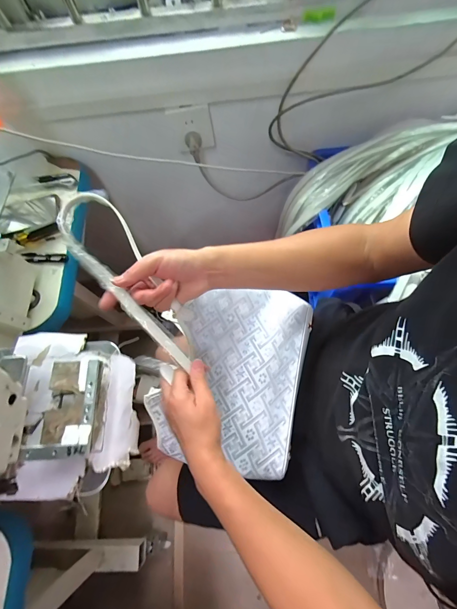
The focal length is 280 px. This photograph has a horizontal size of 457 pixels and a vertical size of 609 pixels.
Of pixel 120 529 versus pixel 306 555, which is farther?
pixel 120 529

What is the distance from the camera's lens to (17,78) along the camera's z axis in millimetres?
499

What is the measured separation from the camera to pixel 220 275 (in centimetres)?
40.6

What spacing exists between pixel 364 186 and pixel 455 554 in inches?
24.13

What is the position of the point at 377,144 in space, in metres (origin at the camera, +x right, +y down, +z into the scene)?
(0.305, -0.327, 0.576)

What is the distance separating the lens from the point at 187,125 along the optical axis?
0.576 meters

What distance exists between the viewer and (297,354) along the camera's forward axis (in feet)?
1.499

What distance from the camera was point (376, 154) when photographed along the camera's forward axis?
0.579m

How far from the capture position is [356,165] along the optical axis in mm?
588

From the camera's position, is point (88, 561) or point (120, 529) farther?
point (120, 529)

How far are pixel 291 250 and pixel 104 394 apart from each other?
12.01 inches

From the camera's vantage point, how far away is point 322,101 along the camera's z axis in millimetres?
531

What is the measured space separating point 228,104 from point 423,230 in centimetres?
45.9

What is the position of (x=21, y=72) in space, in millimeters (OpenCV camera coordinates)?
(-361, -404, 489)

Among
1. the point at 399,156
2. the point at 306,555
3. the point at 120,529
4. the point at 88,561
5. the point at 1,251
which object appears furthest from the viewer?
the point at 120,529

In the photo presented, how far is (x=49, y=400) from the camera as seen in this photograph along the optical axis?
34.5 centimetres

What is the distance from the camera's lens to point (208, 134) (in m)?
0.594

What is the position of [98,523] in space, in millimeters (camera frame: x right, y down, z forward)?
(-423, 710, 912)

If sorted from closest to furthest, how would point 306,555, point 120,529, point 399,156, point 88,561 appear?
point 306,555 < point 399,156 < point 88,561 < point 120,529

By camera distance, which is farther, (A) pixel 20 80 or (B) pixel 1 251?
(A) pixel 20 80

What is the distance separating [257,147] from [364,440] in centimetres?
59.6

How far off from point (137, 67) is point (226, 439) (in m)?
0.663

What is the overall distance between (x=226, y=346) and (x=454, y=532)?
0.361 meters
